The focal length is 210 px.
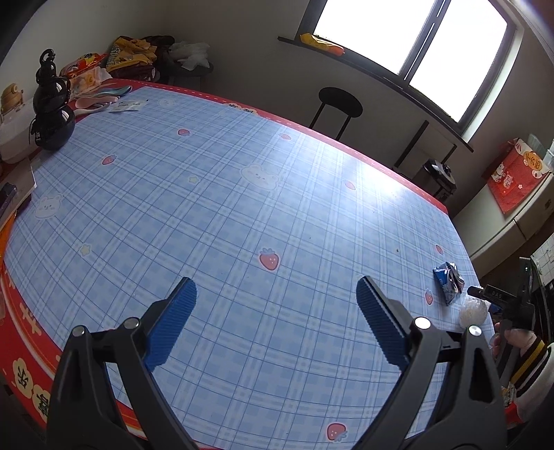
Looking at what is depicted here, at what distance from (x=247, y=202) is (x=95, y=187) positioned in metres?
0.251

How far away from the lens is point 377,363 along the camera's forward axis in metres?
0.207

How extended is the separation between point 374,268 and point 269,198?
197 millimetres

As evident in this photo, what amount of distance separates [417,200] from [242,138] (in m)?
0.476

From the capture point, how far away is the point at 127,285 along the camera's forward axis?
0.607 feet

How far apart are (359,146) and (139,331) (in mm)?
1507

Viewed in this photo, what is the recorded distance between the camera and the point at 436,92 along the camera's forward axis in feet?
3.240

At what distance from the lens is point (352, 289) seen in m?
0.269

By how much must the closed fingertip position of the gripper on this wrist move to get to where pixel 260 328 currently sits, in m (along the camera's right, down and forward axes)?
(-0.018, 0.078, 0.076)

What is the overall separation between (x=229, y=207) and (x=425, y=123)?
145.3 centimetres

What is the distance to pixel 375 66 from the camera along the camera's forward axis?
3.145ft

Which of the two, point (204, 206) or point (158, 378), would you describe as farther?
point (204, 206)

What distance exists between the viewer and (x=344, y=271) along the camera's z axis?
285 millimetres

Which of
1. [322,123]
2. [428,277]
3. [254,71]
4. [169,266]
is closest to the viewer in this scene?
[169,266]

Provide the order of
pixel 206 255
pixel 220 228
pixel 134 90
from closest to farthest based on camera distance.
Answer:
pixel 206 255, pixel 220 228, pixel 134 90

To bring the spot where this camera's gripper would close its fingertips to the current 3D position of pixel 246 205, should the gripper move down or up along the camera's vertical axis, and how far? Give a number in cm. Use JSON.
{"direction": "up", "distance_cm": 5.8}

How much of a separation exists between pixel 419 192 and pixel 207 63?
112.3 centimetres

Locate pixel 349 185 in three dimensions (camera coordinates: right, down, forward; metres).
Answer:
(0.148, -0.076, 0.419)

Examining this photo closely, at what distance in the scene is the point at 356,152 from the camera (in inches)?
21.04

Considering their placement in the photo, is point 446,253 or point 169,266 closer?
point 169,266

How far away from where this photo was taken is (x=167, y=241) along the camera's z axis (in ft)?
0.769

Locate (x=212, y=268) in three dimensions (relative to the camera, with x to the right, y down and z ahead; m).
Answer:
(-0.074, 0.053, 0.233)

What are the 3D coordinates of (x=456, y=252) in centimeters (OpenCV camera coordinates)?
(47.2, 7.9, 41.2)

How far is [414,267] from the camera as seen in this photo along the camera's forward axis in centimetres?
33.1

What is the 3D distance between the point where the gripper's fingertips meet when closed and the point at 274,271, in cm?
12.6

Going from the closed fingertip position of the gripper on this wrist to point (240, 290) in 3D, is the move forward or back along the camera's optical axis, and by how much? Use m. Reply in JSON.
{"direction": "forward", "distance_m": 0.097}

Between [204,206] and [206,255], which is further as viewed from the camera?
[204,206]
